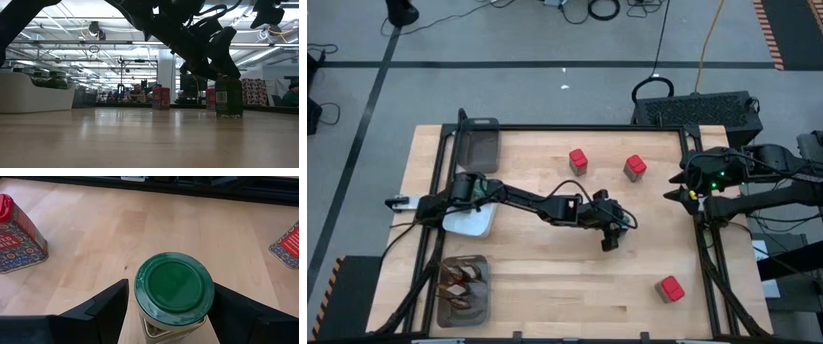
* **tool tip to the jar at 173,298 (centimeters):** 3.2
